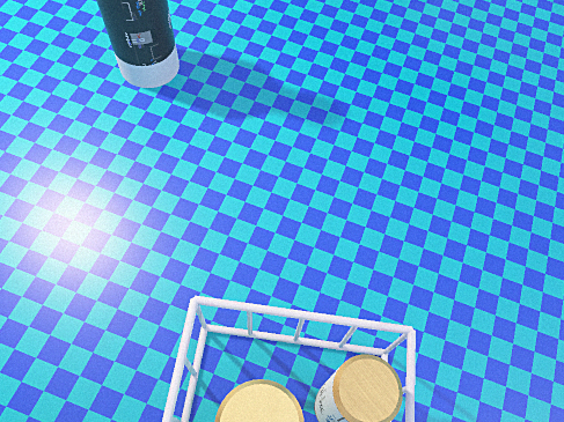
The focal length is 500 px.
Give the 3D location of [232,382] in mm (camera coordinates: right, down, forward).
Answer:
(-48, 169, 491)

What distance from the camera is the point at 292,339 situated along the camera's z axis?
504 mm

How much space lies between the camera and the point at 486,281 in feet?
1.808

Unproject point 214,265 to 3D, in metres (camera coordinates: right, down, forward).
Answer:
(-0.073, 0.059, 0.544)

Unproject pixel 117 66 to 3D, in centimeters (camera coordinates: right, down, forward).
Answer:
(-21.5, -19.0, 66.2)

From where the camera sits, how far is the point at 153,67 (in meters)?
0.619

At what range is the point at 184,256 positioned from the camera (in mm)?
548

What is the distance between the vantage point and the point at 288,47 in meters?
0.694

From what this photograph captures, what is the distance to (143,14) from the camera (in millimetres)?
548

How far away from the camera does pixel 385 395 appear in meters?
0.363

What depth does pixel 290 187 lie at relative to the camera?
0.593 m

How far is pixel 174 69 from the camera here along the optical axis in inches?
25.61

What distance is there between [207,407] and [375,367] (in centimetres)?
19.1
